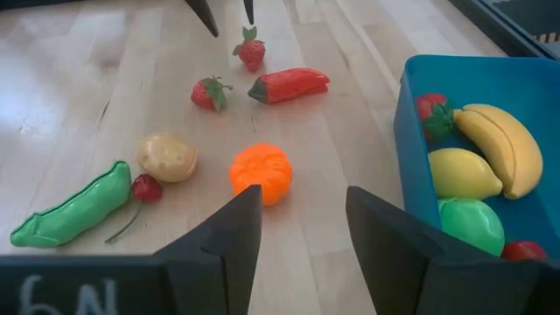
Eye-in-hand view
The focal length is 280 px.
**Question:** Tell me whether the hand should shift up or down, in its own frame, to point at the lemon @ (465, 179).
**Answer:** Down.

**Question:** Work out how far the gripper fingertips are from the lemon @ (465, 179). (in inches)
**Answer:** About 6.1 in.

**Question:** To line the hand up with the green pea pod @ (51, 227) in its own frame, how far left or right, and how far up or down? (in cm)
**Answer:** 18.2 cm left and 7.0 cm down.

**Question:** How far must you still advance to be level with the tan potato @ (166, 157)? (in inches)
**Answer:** About 4.9 in.

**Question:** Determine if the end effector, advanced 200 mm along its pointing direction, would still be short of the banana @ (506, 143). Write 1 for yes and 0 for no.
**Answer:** 0

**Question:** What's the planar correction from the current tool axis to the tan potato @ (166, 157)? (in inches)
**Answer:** 4.1 in left and 1.1 in down.

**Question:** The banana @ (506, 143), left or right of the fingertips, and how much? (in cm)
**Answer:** 17.5 cm right.

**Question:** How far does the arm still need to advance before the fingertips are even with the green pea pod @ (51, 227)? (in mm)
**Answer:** About 82 mm.

